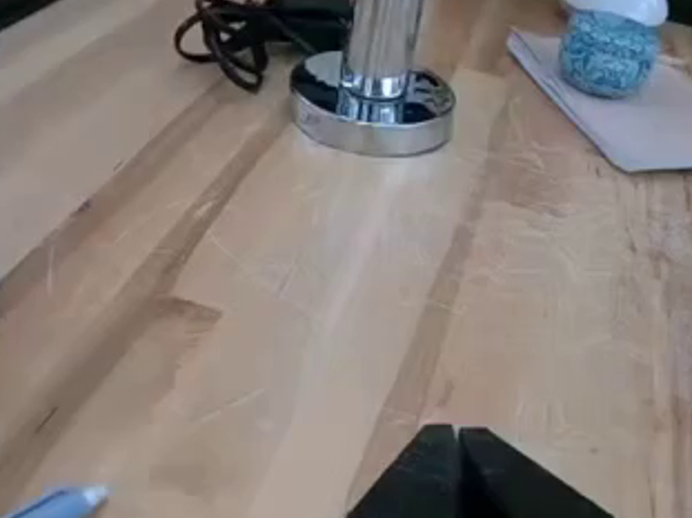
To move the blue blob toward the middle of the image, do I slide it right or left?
Left.
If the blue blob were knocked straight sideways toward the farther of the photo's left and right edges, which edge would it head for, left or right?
Left.
